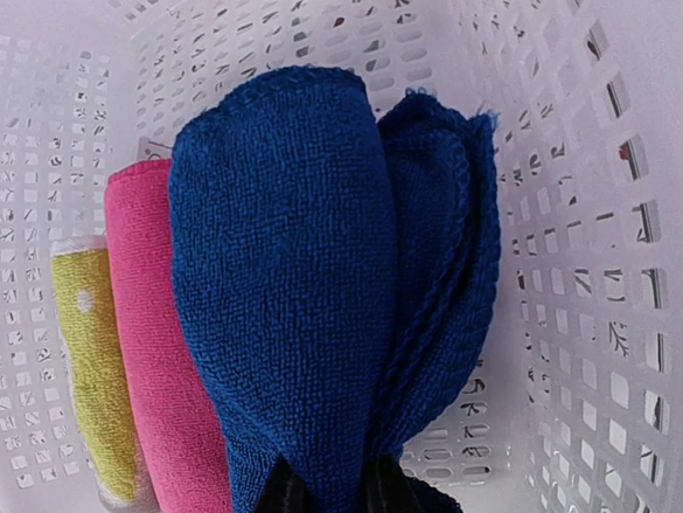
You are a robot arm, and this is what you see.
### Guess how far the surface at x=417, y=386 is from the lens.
Around 8.8 cm

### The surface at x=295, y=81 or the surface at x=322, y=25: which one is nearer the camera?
The surface at x=295, y=81

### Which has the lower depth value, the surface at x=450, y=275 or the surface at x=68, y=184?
The surface at x=450, y=275

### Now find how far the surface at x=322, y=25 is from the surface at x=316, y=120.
Around 11.7 cm

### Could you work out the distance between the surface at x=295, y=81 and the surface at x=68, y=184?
Around 16.3 cm

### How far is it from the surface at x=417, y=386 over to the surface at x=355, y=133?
Around 5.9 cm

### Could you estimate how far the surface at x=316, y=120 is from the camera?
Around 8.3 cm

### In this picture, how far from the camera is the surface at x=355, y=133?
Around 8.5 cm

